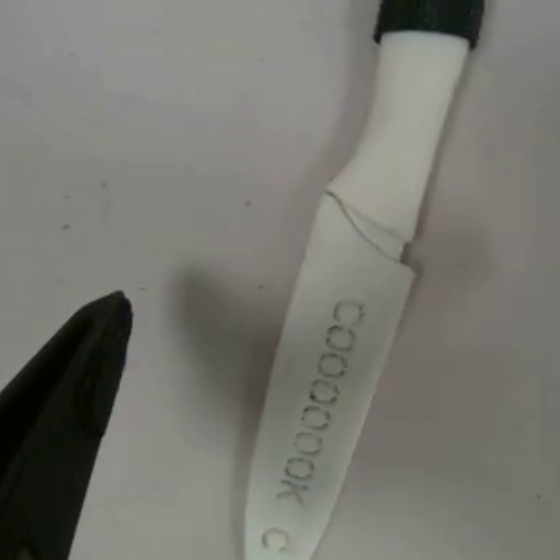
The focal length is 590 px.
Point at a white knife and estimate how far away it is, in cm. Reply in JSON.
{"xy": [352, 287], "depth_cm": 13.4}
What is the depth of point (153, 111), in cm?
13.1
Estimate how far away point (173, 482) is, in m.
0.154
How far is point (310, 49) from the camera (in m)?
0.129
